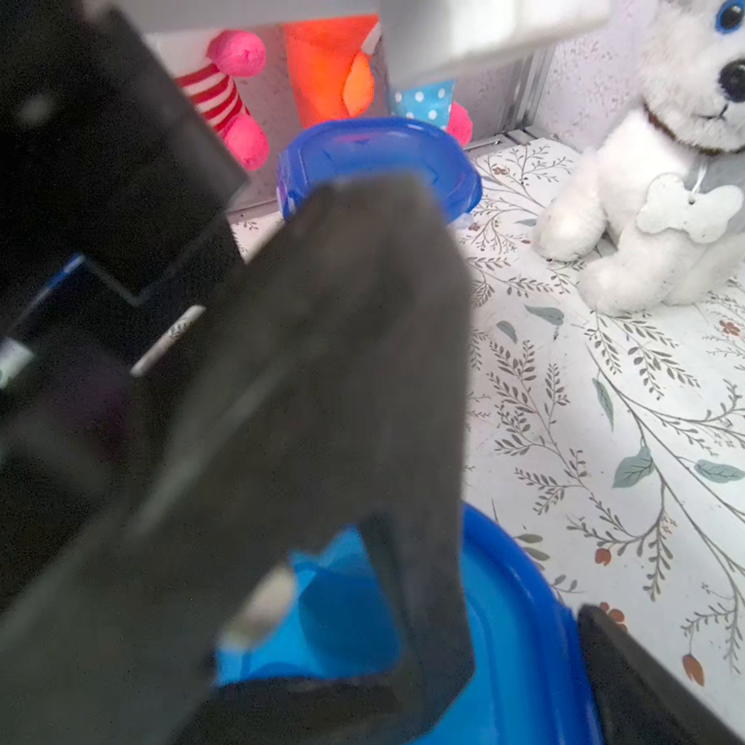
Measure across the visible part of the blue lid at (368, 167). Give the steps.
Real size ≈ 8.5 cm
Edges: (279, 166), (475, 169)
Size in the image = sqrt((475 - 279)^2 + (169 - 166)^2) = 196 px
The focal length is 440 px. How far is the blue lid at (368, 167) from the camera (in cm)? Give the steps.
Distance from the camera = focal length * real size / size in the image = 440 * 8.5 / 196 = 19.1 cm
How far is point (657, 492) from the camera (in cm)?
26.5
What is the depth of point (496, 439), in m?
0.284
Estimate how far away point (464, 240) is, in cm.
40.6
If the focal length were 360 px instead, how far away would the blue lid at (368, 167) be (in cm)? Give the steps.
Distance from the camera = focal length * real size / size in the image = 360 * 8.5 / 196 = 15.6 cm
